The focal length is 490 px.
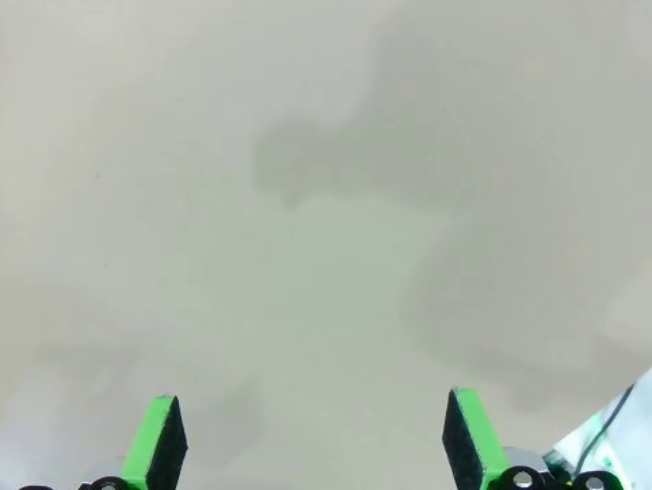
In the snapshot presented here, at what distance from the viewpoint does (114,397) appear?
13.69 inches

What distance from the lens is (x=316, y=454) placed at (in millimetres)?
351

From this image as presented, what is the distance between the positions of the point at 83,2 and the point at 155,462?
0.859ft

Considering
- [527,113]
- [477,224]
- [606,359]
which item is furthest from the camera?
[606,359]

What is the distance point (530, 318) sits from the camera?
29.6cm

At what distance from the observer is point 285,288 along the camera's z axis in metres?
0.301

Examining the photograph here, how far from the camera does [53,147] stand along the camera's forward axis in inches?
10.88

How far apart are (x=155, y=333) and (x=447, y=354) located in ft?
0.653

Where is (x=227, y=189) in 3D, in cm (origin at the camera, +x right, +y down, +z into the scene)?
(-5.7, -3.2, 27.9)

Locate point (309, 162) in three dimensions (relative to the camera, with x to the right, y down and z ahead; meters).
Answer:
(-0.009, -0.046, 0.270)

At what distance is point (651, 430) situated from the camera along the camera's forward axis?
15.78 inches

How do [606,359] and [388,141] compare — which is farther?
[606,359]

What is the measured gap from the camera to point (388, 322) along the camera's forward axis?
0.998 ft

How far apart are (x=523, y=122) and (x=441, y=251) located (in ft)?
0.292

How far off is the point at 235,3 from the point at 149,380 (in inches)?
10.38

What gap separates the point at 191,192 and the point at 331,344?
130 mm

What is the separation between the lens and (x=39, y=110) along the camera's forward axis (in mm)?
268

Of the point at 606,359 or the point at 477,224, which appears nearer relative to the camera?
the point at 477,224

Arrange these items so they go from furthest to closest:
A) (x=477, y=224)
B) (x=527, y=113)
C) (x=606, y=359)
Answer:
(x=606, y=359), (x=477, y=224), (x=527, y=113)

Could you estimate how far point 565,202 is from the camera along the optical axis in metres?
0.266

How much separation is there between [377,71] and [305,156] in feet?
0.202

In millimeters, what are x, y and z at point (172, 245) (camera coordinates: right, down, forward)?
(-95, 0, 295)

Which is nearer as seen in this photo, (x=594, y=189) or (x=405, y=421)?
(x=594, y=189)
